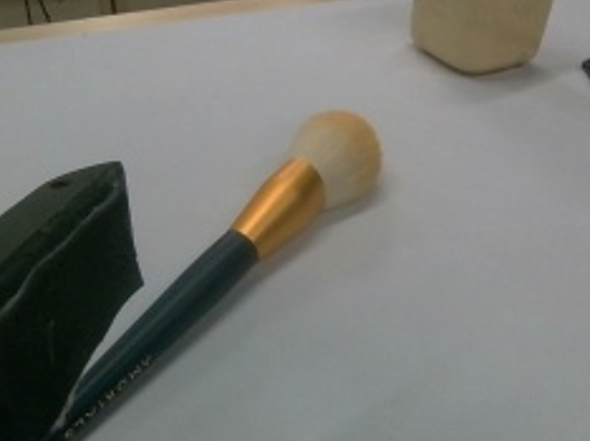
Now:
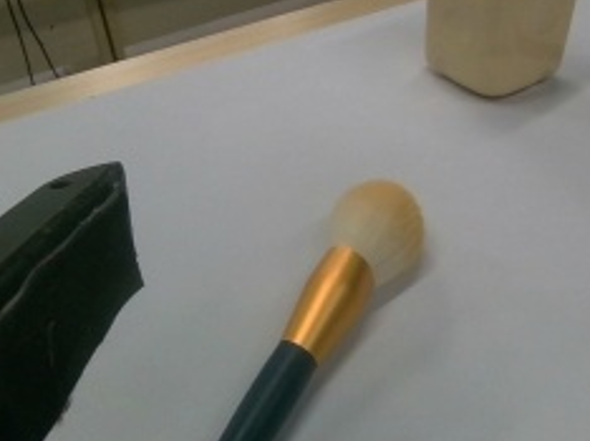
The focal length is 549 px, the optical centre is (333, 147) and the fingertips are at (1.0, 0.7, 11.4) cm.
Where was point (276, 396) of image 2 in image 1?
[215, 273]
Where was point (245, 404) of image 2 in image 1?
[185, 276]
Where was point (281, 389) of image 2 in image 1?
[220, 268]
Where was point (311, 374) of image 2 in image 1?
[252, 264]
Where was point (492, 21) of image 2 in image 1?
out of view
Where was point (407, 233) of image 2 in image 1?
[362, 158]
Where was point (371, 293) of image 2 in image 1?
[323, 209]
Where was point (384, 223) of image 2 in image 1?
[341, 143]
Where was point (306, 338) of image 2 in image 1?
[252, 231]
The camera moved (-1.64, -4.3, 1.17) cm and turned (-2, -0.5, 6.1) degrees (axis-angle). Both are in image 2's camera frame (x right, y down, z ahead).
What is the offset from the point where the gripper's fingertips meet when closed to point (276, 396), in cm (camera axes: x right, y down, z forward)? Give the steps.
Same point in image 1: (215, 273)
Lens distortion: small
Corrected for the turn = (215, 273) rotated by (2, 0.5, -6.1) degrees = (234, 264)
Parallax in y = 264 − 396 = -132 px
Pixels from centre = 264 − 147 = 117 px
Depth = (focal length × move down − pixels from centre × move ahead) ÷ parallax = (549 × (-4.3) − 117 × 1.17) ÷ (-132) = (-2360.7 − 136.89) ÷ (-132) = -2497.59 ÷ (-132) = 18.9 cm
Right of the camera = (x − centre x) × depth ÷ focal length = (276 − 333) × 18.9 ÷ 549 = -2.0 cm
Down from the camera = (y − centre y) × depth ÷ focal length = (396 − 147) × 18.9 ÷ 549 = 8.6 cm
From the fingertips = (right, down, depth) − fingertips = (-2.0, 8.6, 18.9) − (1.0, 0.7, 11.4) = (-3.0, 7.9, 7.5) cm
Between the fingers? no
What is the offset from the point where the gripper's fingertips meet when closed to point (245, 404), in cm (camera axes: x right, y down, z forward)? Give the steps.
Same point in image 1: (185, 276)
Lens distortion: small
Corrected for the turn = (185, 276) rotated by (2, 0.5, -6.1) degrees = (205, 270)
Parallax in y = 270 − 404 = -134 px
Pixels from centre = 270 − 147 = 123 px
Depth = (focal length × move down − pixels from centre × move ahead) ÷ parallax = (549 × (-4.3) − 123 × 1.17) ÷ (-134) = (-2360.7 − 143.91) ÷ (-134) = -2504.61 ÷ (-134) = 18.7 cm
Right of the camera = (x − centre x) × depth ÷ focal length = (245 − 333) × 18.7 ÷ 549 = -3.0 cm
Down from the camera = (y − centre y) × depth ÷ focal length = (404 − 147) × 18.7 ÷ 549 = 8.8 cm
From the fingertips = (right, down, depth) − fingertips = (-3.0, 8.8, 18.7) − (1.0, 0.7, 11.4) = (-4.0, 8.1, 7.3) cm
Between the fingers? no
